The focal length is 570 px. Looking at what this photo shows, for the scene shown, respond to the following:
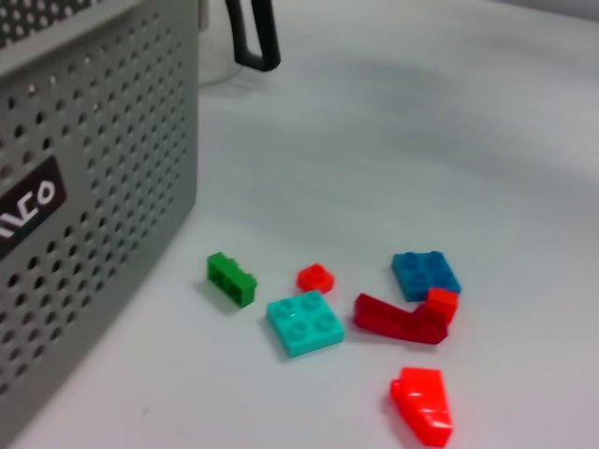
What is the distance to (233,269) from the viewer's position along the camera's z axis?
315 millimetres

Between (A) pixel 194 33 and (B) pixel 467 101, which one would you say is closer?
(A) pixel 194 33

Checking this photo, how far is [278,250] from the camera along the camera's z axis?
0.35 meters

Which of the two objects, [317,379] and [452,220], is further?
[452,220]

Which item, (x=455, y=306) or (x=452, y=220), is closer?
(x=455, y=306)

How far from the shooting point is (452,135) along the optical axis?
0.48 metres

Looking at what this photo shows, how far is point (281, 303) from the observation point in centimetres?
30.1

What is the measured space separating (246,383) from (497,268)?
0.581ft

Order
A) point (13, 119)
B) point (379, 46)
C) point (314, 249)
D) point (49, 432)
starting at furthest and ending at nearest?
1. point (379, 46)
2. point (314, 249)
3. point (49, 432)
4. point (13, 119)

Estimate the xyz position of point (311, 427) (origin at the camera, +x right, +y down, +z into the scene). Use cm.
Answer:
(0.8, 9.1, 26.1)

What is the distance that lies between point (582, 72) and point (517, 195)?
0.28m

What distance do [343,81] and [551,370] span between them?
34.0 centimetres

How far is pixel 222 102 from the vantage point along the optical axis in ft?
1.62

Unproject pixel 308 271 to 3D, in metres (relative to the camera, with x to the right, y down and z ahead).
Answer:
(0.008, 0.024, 0.323)

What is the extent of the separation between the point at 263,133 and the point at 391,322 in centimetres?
21.8

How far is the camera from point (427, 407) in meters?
0.26

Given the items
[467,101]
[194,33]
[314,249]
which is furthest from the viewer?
[467,101]

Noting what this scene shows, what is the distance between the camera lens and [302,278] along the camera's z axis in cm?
32.3

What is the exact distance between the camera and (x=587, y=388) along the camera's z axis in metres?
0.29

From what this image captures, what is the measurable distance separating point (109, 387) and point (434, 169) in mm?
286

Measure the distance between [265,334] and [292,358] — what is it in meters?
0.02

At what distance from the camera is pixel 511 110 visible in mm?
529

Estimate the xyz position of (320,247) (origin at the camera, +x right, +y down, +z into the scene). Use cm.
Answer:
(1.7, 1.2, 35.9)
